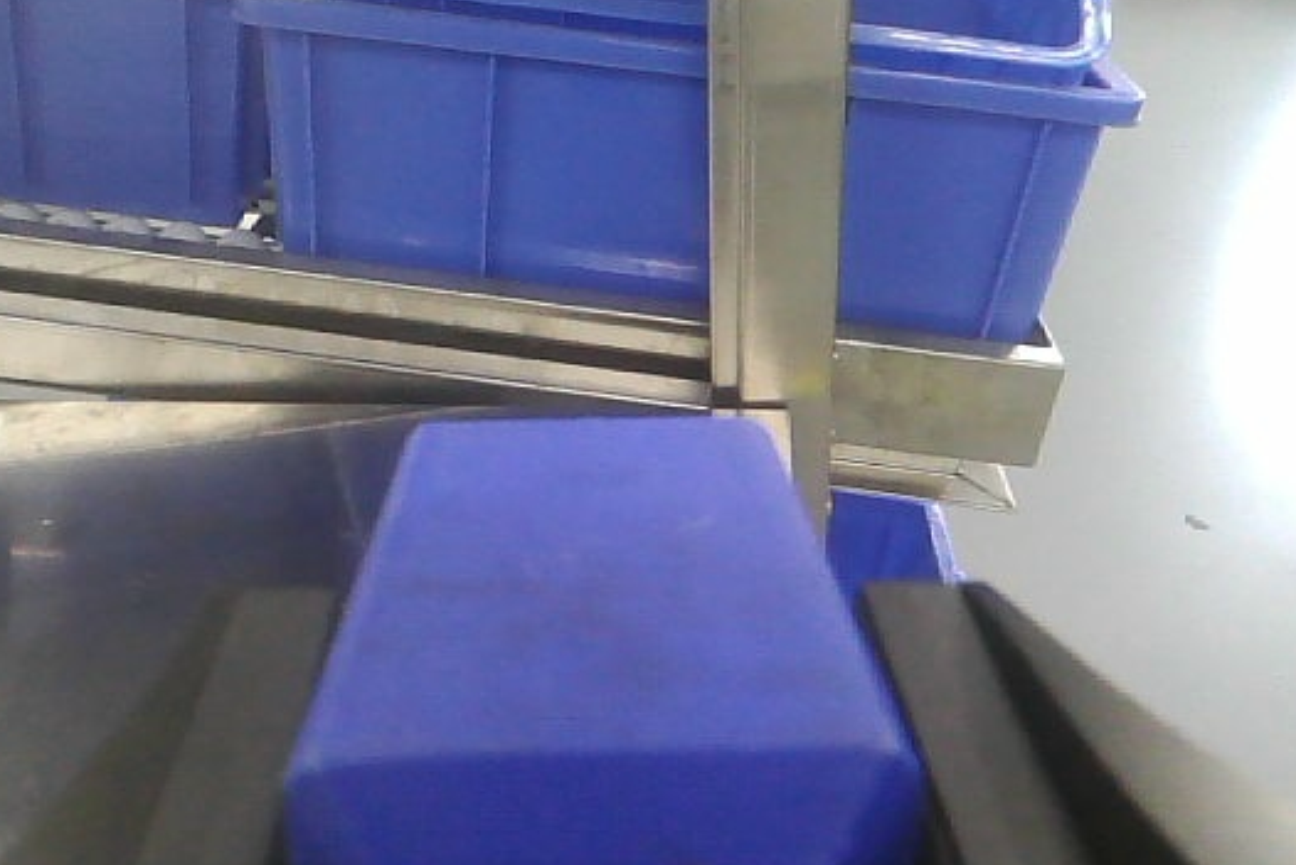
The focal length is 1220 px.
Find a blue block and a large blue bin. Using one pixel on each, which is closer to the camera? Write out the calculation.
Blue block: pixel (607, 740), depth: about 7.9 cm
Large blue bin: pixel (25, 33), depth: about 70.8 cm
Comparison: 7.9 < 70.8
Closer: blue block
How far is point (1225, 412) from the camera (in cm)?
195.4
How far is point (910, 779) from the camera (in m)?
0.080
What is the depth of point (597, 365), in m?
0.682
